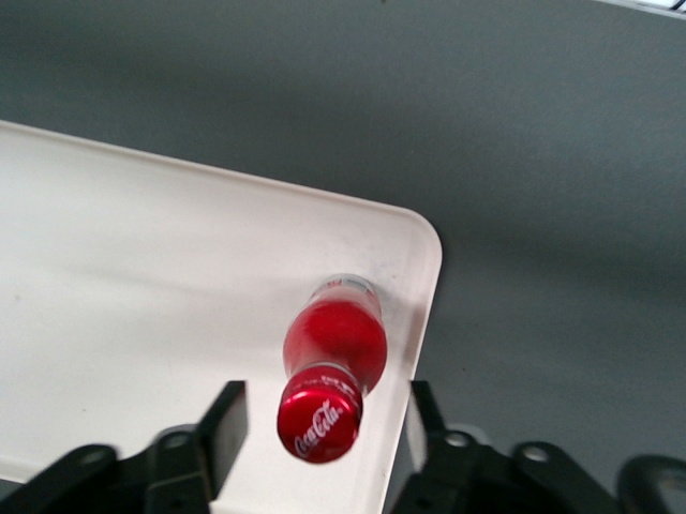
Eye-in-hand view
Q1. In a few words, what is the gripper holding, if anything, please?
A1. Nothing; its jaws are open

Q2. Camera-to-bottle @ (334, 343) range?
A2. 17.4 cm

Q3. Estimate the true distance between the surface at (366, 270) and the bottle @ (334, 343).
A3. 14.2 cm

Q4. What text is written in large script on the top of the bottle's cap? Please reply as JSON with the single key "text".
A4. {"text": "Coca-Cola"}

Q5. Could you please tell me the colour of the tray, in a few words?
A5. Off-white

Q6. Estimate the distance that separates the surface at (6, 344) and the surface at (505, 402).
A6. 39.2 cm

